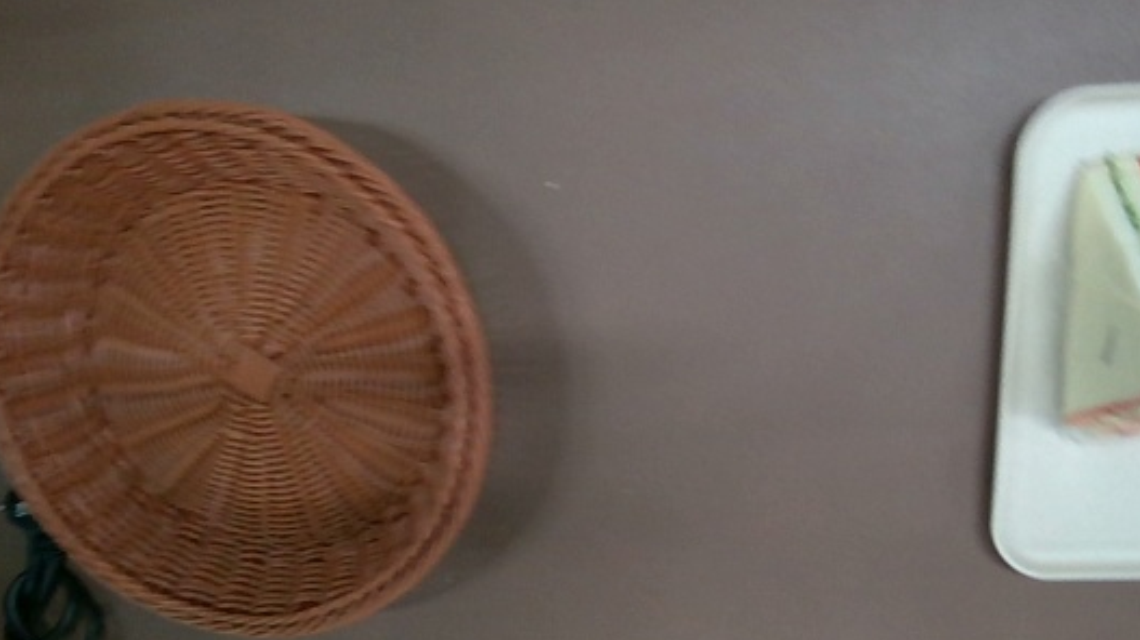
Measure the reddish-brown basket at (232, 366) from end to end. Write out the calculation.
Real size: about 28.7 cm
Opposite edges: (88, 130), (375, 608)
Apparent size = sqrt((375 - 88)^2 + (608 - 130)^2) = 558 px
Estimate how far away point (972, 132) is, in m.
0.434
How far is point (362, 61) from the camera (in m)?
0.452
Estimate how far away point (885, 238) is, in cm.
45.1
